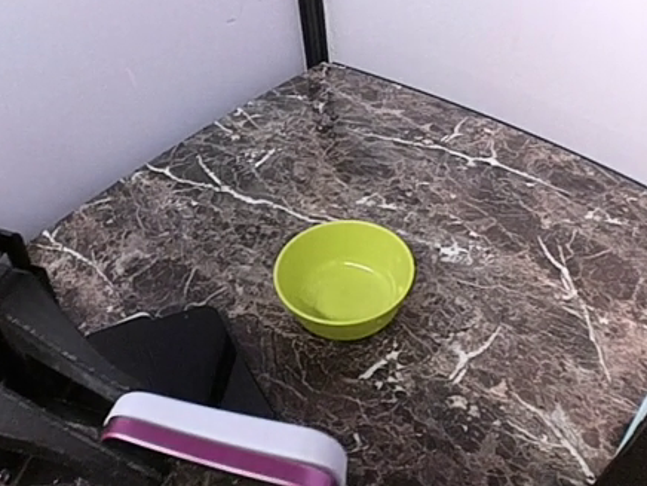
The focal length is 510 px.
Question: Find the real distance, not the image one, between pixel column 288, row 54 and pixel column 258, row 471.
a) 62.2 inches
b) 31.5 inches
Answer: b

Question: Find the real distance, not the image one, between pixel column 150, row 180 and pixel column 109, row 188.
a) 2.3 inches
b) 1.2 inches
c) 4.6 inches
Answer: a

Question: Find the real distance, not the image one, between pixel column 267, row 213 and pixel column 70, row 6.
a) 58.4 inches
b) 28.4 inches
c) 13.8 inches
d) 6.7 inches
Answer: c

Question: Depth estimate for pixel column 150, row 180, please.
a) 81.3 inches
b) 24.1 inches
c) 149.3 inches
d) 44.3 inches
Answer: b

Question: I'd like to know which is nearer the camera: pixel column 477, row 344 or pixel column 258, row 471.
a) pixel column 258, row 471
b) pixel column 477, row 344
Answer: a

